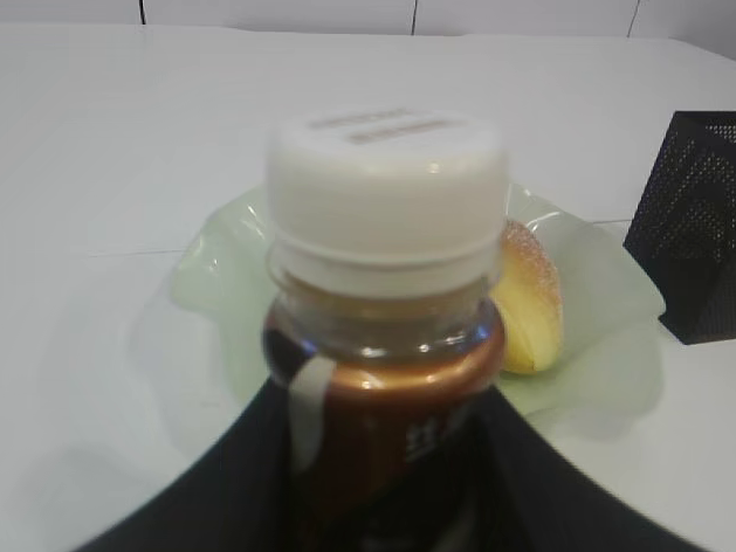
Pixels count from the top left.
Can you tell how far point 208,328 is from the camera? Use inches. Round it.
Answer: 12 in
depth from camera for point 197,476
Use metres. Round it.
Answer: 0.08 m
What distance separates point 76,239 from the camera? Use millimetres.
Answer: 360 mm
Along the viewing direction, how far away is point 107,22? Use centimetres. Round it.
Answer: 80 cm
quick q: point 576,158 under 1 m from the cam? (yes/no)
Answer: yes
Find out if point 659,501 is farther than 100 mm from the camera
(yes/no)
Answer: yes
